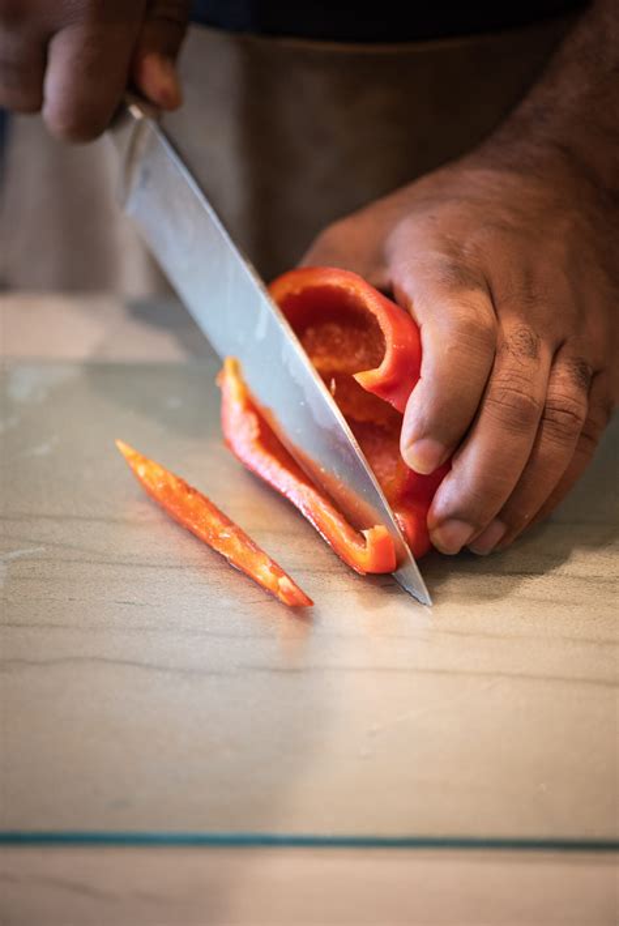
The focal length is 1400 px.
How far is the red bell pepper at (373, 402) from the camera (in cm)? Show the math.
Endpoints: (350, 273), (350, 569)
Real size ≈ 8.6 cm
Size in the image = 569 - 273 = 296 px
Depth = focal length × real size / size in the image = 1400 × 8.6 / 296 = 40.7 cm
